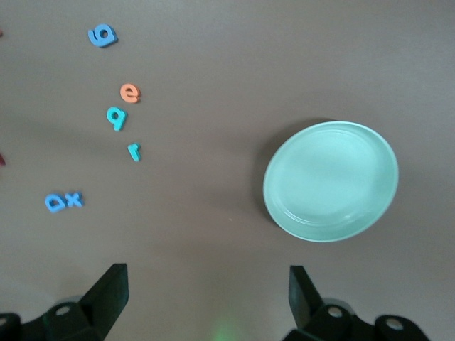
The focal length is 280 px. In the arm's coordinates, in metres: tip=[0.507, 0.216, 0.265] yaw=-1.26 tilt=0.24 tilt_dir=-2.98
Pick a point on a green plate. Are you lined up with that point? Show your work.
Green plate: at (330, 179)
Spot straight below the gripper: (226, 148)
Offset right in the image ~ 0.163 m
Offset up in the image ~ -0.047 m
Image right, in the arm's axes = (cos(yaw), sin(yaw)) = (cos(-1.26), sin(-1.26)) = (0.306, -0.952)
Image up, in the arm's axes = (-sin(yaw), cos(yaw)) = (0.952, 0.306)
Move = offset right * image right + offset up * image up = 0.163 * (0.306, -0.952) + (-0.047) * (0.952, 0.306) = (0.005, -0.170) m
Target = tip + move = (0.507, 0.216) + (0.005, -0.170) = (0.512, 0.046) m
Distance to move = sqrt(0.005**2 + (-0.170)**2) = 0.170 m
Lined up (within 0.02 m)? 0.170 >= 0.02, so no
